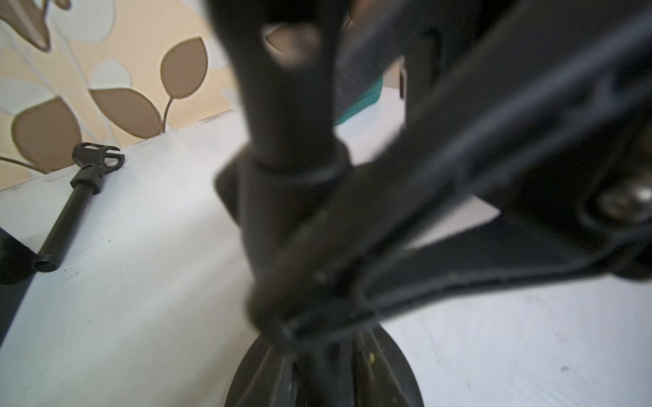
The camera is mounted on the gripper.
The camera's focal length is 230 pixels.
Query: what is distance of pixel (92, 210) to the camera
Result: 26.8 cm
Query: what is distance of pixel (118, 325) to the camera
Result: 17.2 cm
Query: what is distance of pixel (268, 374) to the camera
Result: 6.5 cm
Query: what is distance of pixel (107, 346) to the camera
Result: 16.2 cm
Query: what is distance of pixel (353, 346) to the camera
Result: 8.0 cm
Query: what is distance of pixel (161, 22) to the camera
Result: 37.8 cm
